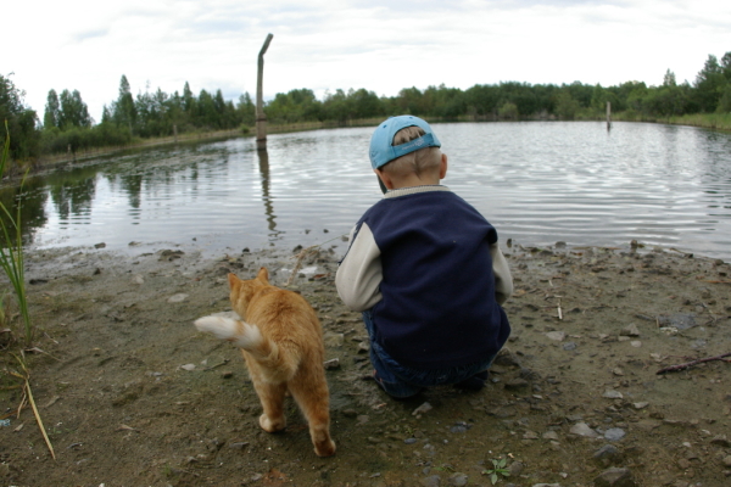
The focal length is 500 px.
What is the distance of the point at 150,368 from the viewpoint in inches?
132

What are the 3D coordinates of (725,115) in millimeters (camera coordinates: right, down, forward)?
(25854, -9230, 35812)

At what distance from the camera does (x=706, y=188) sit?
10672 mm

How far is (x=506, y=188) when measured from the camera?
39.8 ft

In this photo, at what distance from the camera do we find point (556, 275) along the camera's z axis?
5.04 m

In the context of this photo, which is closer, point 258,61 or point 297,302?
point 297,302

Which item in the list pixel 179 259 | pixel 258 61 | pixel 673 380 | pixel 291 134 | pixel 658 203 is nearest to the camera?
pixel 673 380

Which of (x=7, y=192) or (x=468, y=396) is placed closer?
(x=468, y=396)

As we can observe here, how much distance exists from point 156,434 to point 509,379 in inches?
80.5

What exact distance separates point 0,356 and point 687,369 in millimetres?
4384

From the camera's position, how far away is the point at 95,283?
5.52 meters

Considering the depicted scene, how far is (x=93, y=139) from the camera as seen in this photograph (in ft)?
136

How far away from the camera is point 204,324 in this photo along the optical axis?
202 centimetres

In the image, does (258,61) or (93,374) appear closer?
(93,374)

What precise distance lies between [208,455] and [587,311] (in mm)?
3065

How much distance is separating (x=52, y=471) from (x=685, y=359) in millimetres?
3538

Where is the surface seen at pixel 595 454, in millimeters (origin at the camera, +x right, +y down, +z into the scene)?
(1054, 970, 2289)

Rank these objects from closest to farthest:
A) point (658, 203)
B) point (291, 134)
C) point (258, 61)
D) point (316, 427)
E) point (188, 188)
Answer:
point (316, 427), point (658, 203), point (188, 188), point (258, 61), point (291, 134)

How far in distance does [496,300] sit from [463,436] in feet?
2.58

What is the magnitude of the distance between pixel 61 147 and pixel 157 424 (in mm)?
40962

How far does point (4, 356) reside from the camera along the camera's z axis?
132 inches

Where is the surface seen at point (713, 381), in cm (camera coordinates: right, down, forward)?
(197, 78, 283)

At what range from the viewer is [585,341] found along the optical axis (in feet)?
11.5
